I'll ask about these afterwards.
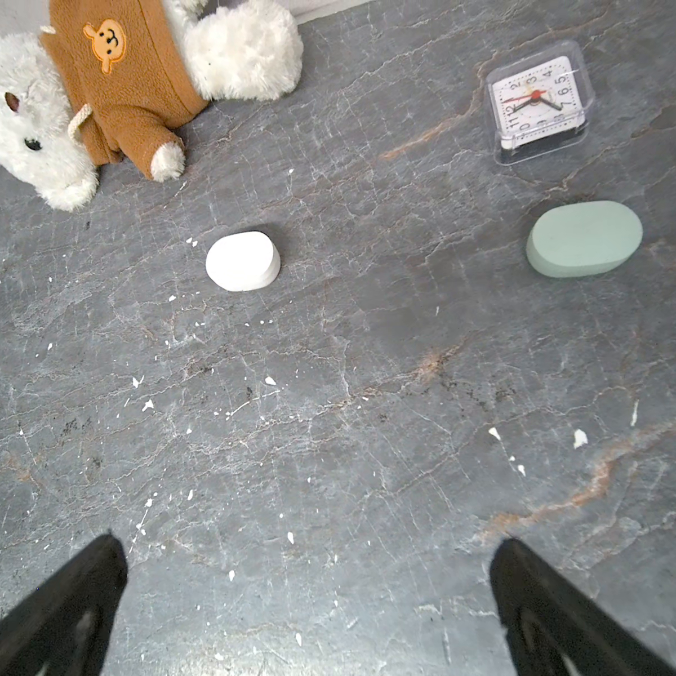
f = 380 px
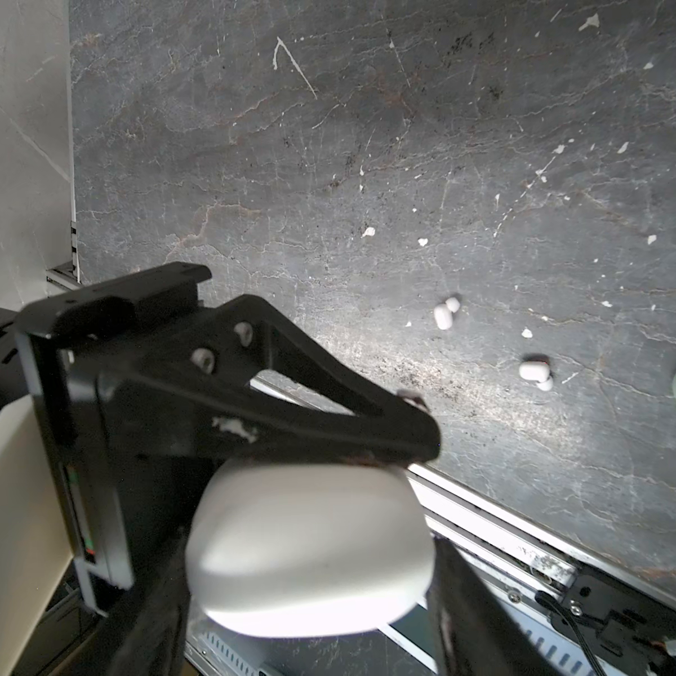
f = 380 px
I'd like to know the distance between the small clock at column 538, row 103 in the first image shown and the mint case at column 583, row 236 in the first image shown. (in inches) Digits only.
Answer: 4.0
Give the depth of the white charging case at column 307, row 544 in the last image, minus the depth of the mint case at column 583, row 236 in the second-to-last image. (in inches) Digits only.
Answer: -6.0
